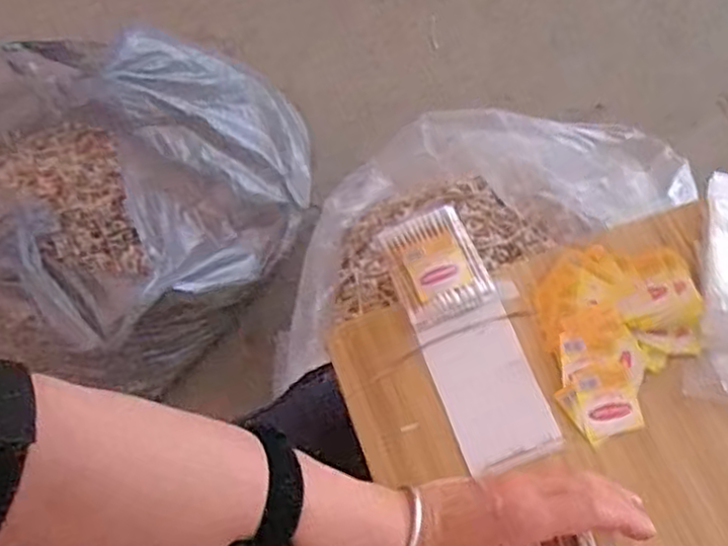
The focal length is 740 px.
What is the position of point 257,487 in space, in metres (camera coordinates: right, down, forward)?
(-0.049, 0.100, 0.355)

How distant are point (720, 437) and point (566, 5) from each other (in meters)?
1.021

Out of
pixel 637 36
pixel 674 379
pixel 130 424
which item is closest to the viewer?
pixel 130 424

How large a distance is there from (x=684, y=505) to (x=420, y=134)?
610mm

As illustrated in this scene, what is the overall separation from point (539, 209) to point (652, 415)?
51.0 centimetres

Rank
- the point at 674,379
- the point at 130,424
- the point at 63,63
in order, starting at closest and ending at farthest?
the point at 130,424, the point at 674,379, the point at 63,63

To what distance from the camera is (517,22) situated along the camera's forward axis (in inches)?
50.22

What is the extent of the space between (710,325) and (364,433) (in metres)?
0.232

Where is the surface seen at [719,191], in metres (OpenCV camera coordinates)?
(0.245, -0.056, 0.489)

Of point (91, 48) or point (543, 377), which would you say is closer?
point (543, 377)

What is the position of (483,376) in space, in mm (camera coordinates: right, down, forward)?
(78, 66, 474)

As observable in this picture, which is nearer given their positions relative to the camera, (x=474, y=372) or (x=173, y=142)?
(x=474, y=372)

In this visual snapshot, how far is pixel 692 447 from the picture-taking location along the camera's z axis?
1.437 feet

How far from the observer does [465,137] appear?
0.930m

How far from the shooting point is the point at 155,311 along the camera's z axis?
2.964ft

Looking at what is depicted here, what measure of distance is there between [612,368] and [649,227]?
0.112 metres

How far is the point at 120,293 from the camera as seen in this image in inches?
34.86

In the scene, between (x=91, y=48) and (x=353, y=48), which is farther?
(x=353, y=48)

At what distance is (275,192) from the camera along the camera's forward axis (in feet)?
3.252

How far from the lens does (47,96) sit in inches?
37.90

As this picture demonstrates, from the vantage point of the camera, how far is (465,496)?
0.399 m

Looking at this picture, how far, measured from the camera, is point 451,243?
49.5 cm

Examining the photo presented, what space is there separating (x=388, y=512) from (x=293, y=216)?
0.640 metres
